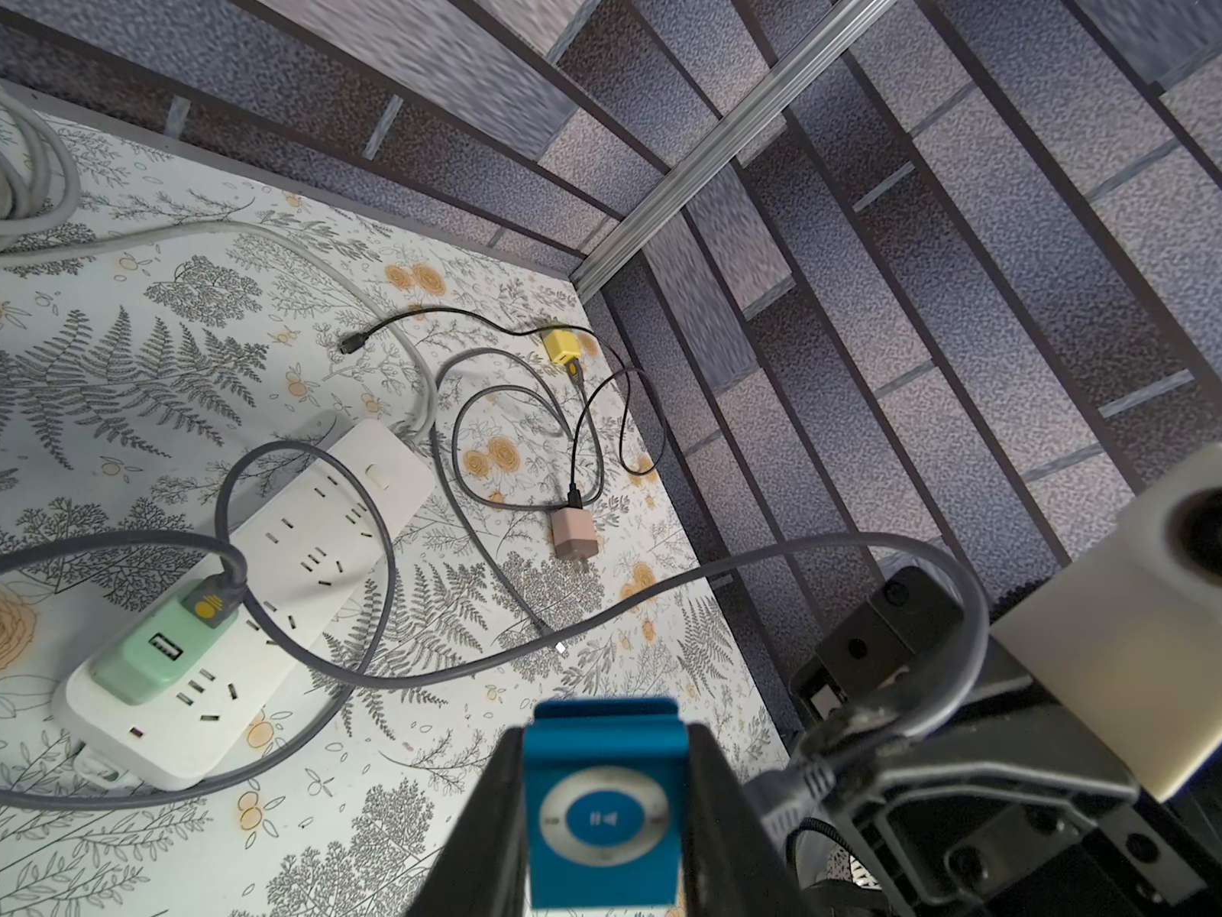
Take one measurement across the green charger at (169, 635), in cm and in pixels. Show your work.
Actual size ≈ 2.7 cm
Endpoints: (151, 613), (195, 666)
Size in pixels = sqrt((195 - 151)^2 + (666 - 613)^2) = 69 px
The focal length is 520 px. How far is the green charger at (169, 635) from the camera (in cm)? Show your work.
Distance from the camera = focal length * actual size / size in pixels = 520 * 2.7 / 69 = 20.3 cm
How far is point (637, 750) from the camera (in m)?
0.080
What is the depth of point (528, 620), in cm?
45.2
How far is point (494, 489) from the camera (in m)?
0.494
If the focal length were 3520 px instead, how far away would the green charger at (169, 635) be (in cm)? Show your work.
Distance from the camera = focal length * actual size / size in pixels = 3520 * 2.7 / 69 = 137.7 cm
